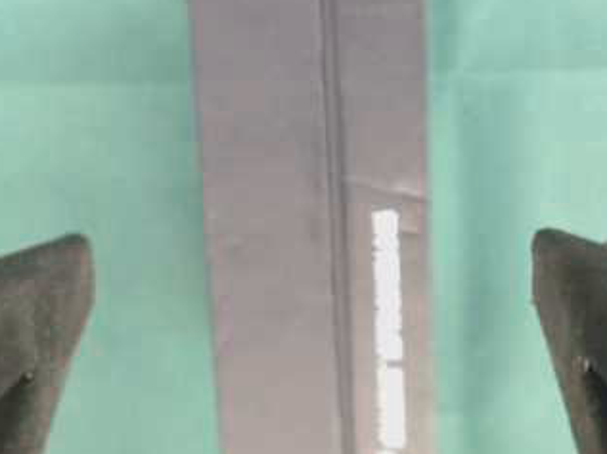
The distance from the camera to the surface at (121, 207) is 0.387 metres.
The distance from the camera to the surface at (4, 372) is 0.130 metres.
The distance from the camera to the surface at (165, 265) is 0.390 metres.
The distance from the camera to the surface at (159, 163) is 0.383 metres.
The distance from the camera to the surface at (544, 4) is 0.365 metres.
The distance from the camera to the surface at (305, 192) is 0.293 metres.
